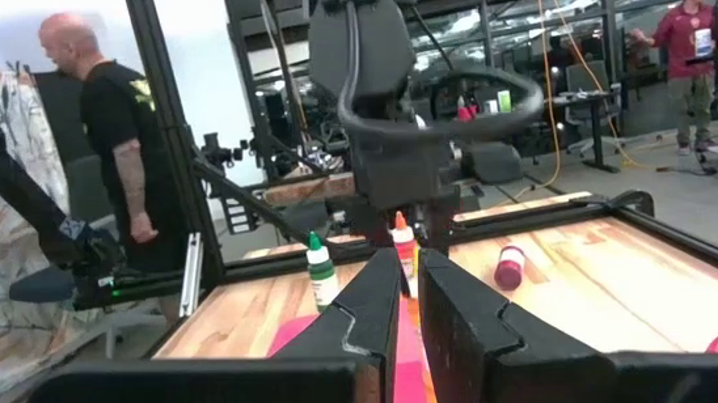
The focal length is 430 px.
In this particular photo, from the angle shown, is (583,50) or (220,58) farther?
(583,50)

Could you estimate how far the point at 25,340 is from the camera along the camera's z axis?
2.61m

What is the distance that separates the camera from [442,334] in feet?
0.28

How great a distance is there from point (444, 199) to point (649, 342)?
26.5 centimetres

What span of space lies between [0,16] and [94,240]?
3.40 metres

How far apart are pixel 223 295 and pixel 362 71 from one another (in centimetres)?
61.2

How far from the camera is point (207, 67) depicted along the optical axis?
3.60 metres

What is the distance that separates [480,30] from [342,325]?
16.691 feet

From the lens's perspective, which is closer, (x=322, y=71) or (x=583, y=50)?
(x=322, y=71)

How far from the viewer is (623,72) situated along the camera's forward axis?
14.727 ft

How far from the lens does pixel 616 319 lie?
0.44 m

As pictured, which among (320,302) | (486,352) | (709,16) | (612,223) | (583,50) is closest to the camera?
(486,352)

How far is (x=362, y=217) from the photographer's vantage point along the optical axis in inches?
12.86

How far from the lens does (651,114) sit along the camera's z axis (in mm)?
4466

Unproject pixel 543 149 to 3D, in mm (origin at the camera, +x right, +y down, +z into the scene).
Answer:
(2090, -588, 4753)

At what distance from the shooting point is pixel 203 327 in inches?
25.10

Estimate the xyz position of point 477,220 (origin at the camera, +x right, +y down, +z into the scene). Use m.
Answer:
(0.228, 0.036, 0.813)

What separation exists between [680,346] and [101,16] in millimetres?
4027

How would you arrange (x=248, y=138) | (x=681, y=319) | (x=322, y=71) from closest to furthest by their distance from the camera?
(x=322, y=71)
(x=681, y=319)
(x=248, y=138)

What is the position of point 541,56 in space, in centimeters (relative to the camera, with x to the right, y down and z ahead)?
(200.4, -158.7, 457.2)

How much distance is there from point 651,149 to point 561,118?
1139 millimetres

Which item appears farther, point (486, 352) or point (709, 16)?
point (709, 16)

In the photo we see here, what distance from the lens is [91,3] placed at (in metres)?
3.29
